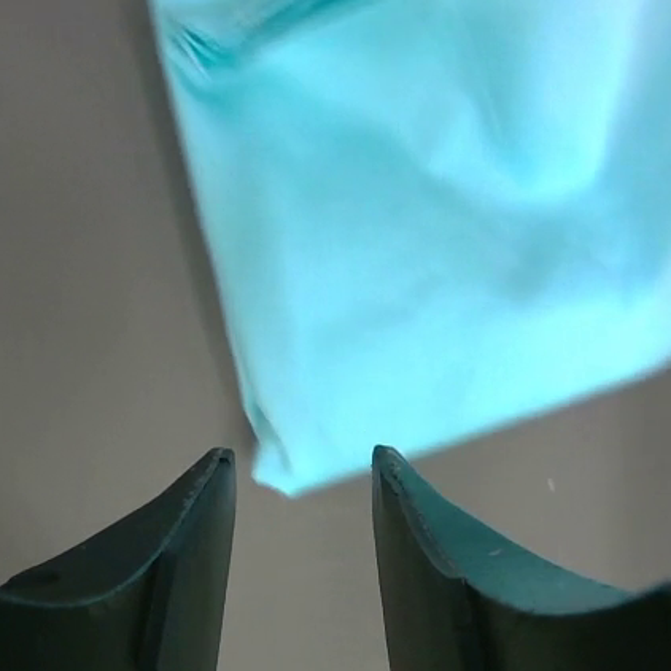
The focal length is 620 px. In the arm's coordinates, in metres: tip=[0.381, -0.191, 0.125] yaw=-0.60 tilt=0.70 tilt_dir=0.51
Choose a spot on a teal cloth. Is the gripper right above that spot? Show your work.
Teal cloth: pixel (460, 213)
Spot straight below the gripper: (211, 367)
Error right in the picture ≈ 0.091 m
Error up in the picture ≈ 0.058 m
Picture right, in the arm's axes = (cos(yaw), sin(yaw)) = (cos(-0.60), sin(-0.60)) = (0.825, -0.565)
Picture up, in the arm's axes = (-sin(yaw), cos(yaw)) = (0.565, 0.825)
Move = error right * picture right + error up * picture up = 0.091 * (0.825, -0.565) + 0.058 * (0.565, 0.825) = (0.108, -0.004) m
New position = tip + move = (0.381, -0.191) + (0.108, -0.004) = (0.489, -0.195) m
Distance to move = sqrt(0.108^2 + (-0.004)^2) = 0.108 m
Lined up (within 0.02 m)? 0.108 >= 0.02, so no
